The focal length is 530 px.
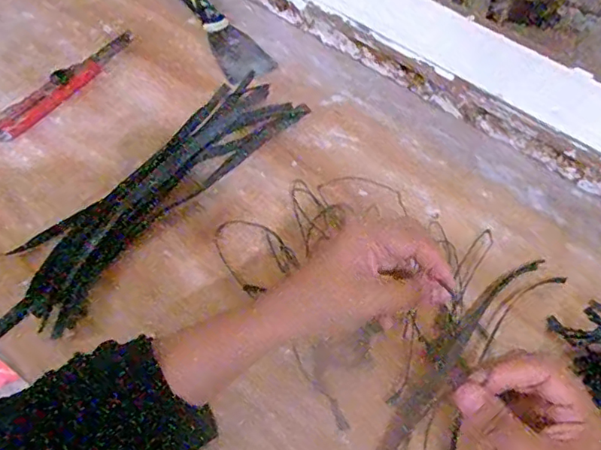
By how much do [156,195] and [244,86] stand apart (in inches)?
6.42

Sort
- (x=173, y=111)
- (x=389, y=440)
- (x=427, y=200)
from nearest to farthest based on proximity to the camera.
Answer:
(x=389, y=440)
(x=427, y=200)
(x=173, y=111)

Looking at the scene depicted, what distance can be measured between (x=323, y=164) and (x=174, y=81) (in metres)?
0.20

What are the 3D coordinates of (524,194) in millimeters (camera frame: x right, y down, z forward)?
(221, -29, 520)

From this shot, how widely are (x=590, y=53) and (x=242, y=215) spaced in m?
2.23

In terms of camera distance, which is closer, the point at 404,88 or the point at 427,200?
the point at 427,200

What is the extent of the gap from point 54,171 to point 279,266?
0.779 ft

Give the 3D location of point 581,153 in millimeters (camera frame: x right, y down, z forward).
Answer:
(259, -65, 487)

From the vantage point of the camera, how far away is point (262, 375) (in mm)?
397

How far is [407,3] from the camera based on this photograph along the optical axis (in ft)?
2.07

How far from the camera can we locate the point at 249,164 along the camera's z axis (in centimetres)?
52.0

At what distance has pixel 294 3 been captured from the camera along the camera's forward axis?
24.45 inches

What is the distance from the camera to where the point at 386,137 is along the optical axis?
0.56 metres

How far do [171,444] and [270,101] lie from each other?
1.158ft

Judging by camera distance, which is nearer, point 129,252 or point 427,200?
point 129,252

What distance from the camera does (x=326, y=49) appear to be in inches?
24.85

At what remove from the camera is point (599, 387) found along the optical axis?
0.39 metres

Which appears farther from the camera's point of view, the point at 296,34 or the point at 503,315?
the point at 296,34

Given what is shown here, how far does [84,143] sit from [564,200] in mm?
473

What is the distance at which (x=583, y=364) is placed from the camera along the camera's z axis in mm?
404

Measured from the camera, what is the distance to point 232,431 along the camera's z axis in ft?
1.22

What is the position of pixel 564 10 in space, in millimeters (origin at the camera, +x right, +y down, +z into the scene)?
(1066, -859, 2180)

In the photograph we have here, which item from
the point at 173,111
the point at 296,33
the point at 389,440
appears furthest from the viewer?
the point at 296,33
